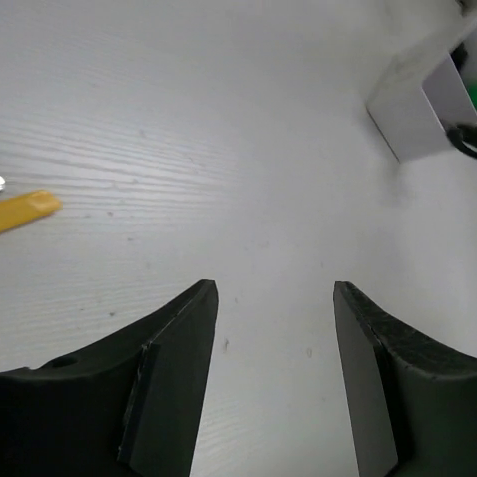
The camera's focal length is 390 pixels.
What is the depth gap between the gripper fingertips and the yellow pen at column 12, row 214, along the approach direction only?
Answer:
6.2 centimetres
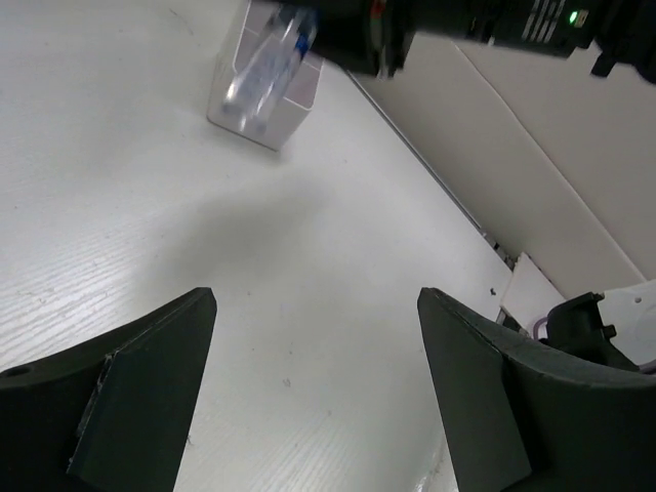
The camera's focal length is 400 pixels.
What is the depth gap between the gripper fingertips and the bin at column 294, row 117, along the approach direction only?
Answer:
31.0 centimetres
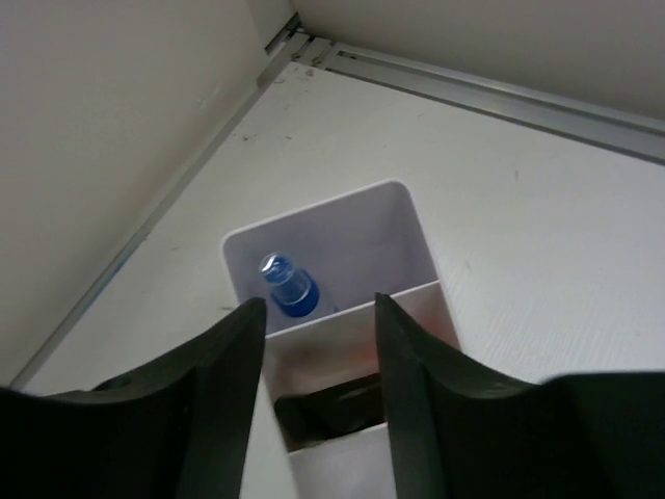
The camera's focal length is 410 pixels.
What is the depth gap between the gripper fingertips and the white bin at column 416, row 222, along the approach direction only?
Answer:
5.5 centimetres
